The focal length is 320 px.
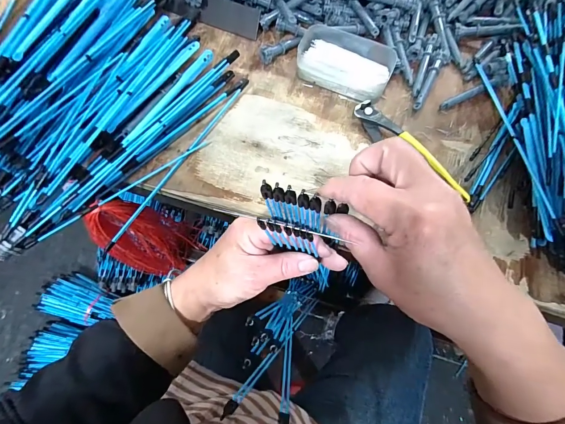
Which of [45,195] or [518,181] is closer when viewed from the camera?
[45,195]

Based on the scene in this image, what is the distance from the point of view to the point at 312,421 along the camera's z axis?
1.260 feet

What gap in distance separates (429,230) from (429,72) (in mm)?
350

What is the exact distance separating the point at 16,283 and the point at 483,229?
138.9 centimetres

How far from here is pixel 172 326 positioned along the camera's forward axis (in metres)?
0.258

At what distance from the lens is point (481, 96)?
1.379ft

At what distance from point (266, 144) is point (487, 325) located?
0.960ft

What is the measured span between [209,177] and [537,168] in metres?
0.351

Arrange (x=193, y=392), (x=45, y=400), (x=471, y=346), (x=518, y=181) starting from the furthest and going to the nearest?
(x=193, y=392) > (x=518, y=181) > (x=45, y=400) > (x=471, y=346)

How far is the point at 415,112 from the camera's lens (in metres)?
0.413

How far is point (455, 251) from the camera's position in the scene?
0.520ft

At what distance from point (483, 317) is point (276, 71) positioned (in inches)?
14.85

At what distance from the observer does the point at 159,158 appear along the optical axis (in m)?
0.376

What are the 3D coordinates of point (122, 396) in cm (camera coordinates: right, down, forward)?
(-12.4, 14.3, 24.8)

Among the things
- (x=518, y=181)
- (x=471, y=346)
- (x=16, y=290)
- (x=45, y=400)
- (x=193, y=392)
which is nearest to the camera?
(x=471, y=346)

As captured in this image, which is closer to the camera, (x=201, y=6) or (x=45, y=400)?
(x=45, y=400)

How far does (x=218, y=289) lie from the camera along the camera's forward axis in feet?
0.827

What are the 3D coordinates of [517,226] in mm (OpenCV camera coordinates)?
(261, 16, 354)

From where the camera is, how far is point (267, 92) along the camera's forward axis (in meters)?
0.416

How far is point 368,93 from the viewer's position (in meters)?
0.397

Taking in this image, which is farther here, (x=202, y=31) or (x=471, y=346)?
(x=202, y=31)

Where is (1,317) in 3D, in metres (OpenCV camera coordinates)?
(-0.948, 0.355, 1.079)

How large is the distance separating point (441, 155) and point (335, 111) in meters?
0.140
